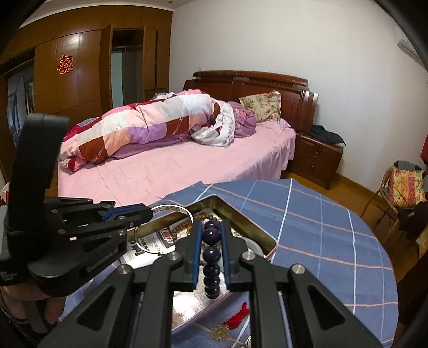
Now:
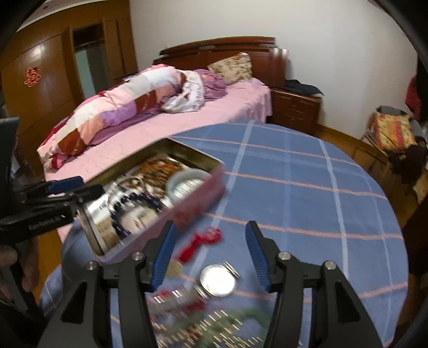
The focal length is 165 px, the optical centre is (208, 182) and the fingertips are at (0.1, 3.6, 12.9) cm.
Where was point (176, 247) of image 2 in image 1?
[225, 315]
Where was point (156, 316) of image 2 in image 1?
out of view
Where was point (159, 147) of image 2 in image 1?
[207, 203]
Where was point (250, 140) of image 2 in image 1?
[289, 207]
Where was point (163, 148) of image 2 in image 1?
[210, 204]
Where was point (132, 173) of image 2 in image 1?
[176, 226]
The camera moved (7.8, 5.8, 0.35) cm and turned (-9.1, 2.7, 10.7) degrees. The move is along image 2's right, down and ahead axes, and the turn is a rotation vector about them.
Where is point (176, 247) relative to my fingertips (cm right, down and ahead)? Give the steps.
In image 1: (225, 315)
Lens distortion: too large to triangulate
Depth by eye ≈ 18.5 cm
Right of the camera ≈ -3.9 cm
Down from the camera ≈ 7.8 cm
Offset = (right, down, depth) - fingertips = (-3.9, 7.8, 18.5) - (0.1, 3.6, 12.9) = (-4.0, 4.2, 5.6) cm
Would closing now pinch that exact spot? no
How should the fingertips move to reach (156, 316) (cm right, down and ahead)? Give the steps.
In image 1: out of view, so can't triangulate
Depth by eye ≈ 11.9 cm
Right of the camera ≈ -5.3 cm
Down from the camera ≈ 13.5 cm
Offset = (right, down, depth) - fingertips = (-5.3, 13.5, 11.9) - (0.1, 3.6, 12.9) = (-5.4, 9.9, -1.0) cm
Would closing now pinch that exact spot? no
